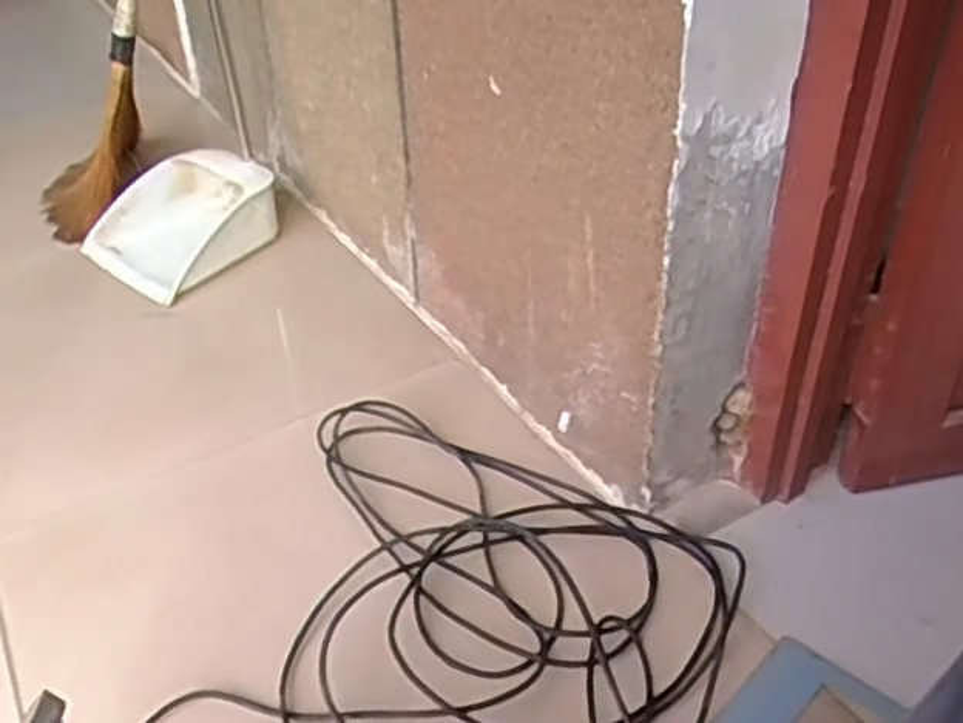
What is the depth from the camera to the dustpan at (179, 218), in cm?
145.8
